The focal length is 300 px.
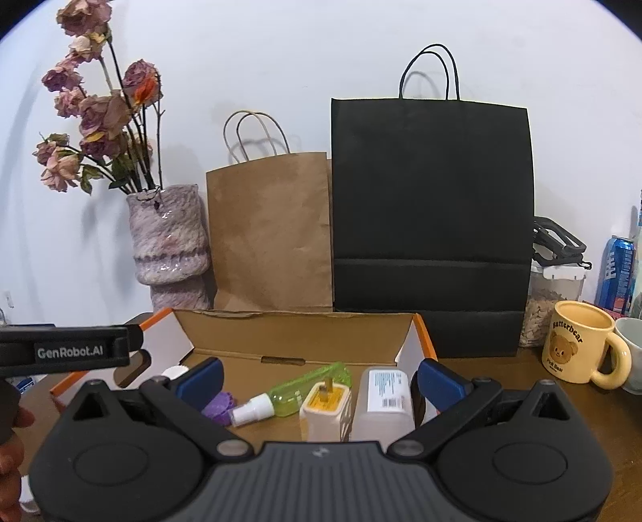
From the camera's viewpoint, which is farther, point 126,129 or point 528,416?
point 126,129

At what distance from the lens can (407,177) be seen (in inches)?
12.39

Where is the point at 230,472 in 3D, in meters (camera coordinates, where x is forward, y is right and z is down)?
(0.047, -0.017, 0.035)

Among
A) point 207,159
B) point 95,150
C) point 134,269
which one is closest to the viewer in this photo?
point 95,150

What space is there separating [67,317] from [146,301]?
44.3cm

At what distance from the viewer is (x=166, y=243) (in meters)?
0.394

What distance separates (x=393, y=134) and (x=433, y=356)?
0.246 meters

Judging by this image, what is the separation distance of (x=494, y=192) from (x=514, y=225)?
4.6cm

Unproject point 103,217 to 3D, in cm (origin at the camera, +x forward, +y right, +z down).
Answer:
(54.5, -51.1, -17.1)

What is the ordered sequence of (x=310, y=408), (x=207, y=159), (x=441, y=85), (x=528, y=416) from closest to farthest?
(x=528, y=416), (x=310, y=408), (x=441, y=85), (x=207, y=159)

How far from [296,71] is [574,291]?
0.534m

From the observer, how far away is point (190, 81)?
41.3cm

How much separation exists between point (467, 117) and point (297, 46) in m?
0.301

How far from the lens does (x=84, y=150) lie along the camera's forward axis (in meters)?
0.278

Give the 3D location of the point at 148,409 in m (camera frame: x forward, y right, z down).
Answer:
(0.073, -0.052, 0.036)

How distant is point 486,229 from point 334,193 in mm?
185

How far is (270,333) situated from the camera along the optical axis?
1.200ft

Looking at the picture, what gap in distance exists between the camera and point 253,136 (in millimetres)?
432

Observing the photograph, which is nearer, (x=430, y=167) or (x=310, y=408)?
(x=310, y=408)

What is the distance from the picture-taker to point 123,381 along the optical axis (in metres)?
0.264

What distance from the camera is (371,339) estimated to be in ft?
1.131

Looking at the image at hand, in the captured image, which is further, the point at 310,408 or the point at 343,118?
the point at 343,118

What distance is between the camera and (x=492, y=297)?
0.326 m
